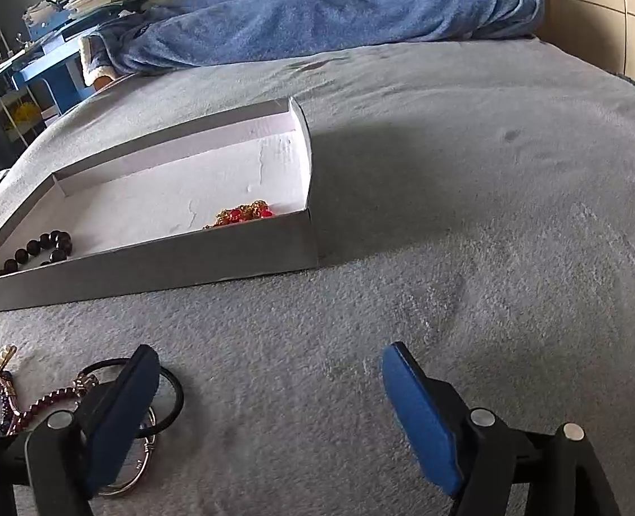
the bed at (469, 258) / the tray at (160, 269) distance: 6.6 inches
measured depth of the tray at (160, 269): 6.8 inches
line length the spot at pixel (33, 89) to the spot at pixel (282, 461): 97.5 inches
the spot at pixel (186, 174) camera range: 11.5 inches
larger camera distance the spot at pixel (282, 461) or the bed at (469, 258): the bed at (469, 258)
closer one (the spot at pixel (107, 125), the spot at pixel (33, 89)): the spot at pixel (107, 125)
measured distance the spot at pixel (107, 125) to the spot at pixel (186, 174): 16.8 inches
